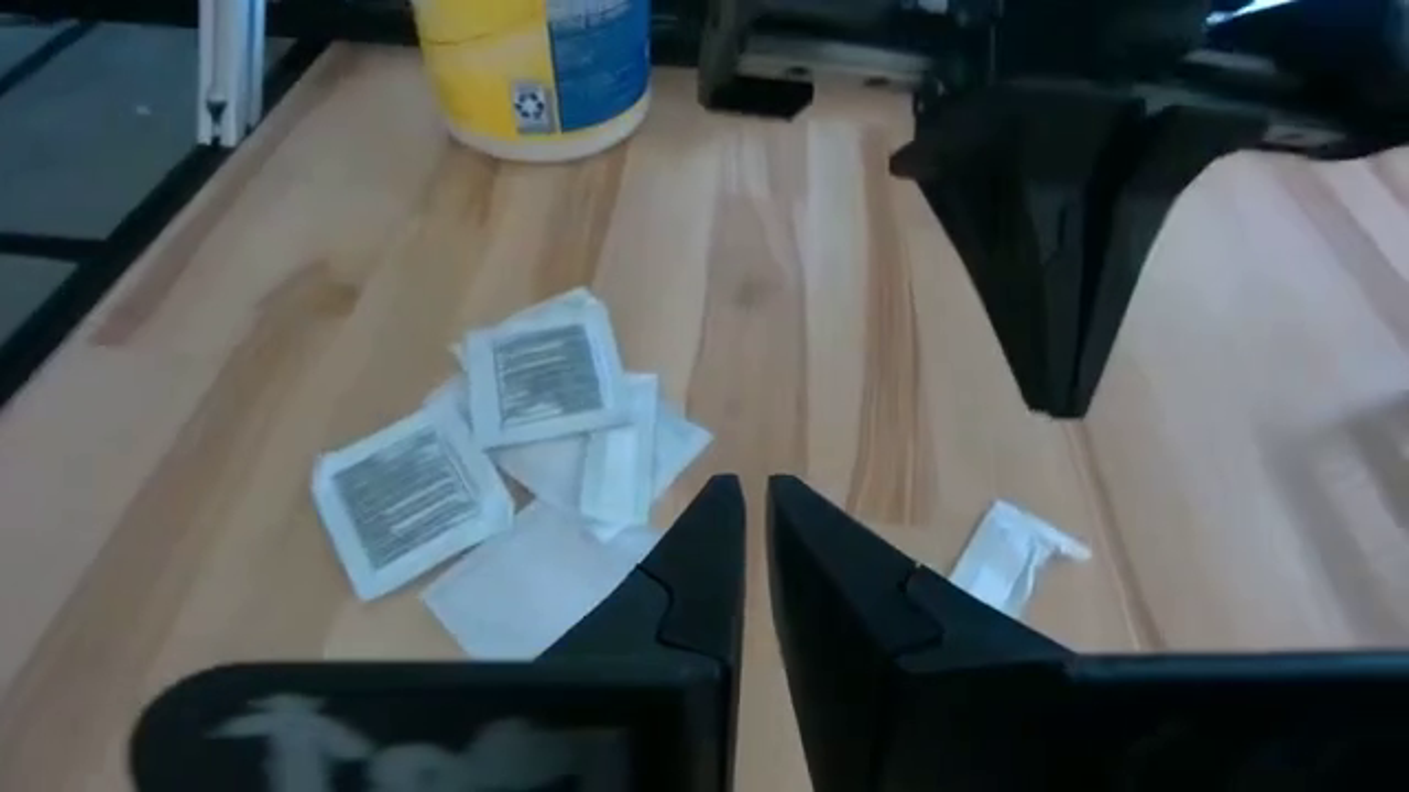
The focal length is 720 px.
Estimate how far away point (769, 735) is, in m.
0.186
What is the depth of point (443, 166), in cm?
33.7
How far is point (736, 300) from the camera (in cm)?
28.8
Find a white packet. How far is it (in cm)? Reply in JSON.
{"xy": [412, 502], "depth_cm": 22.3}
